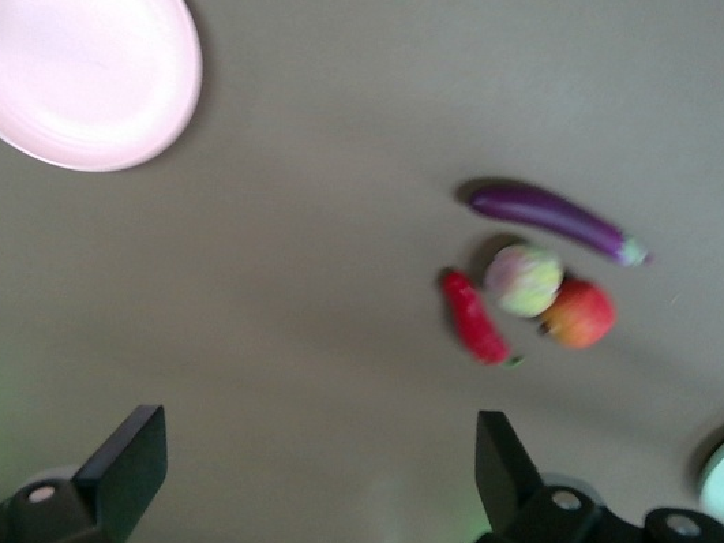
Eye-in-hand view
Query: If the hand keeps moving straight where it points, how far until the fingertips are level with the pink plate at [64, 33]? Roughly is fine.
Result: 29 centimeters.
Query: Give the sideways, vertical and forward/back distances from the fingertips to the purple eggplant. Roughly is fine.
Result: 18 centimeters to the right, 7 centimeters up, 38 centimeters forward.
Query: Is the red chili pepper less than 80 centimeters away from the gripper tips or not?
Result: Yep.
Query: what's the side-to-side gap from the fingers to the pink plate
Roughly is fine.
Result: 23 centimeters to the left.
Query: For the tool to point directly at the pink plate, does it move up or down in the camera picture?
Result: Up.
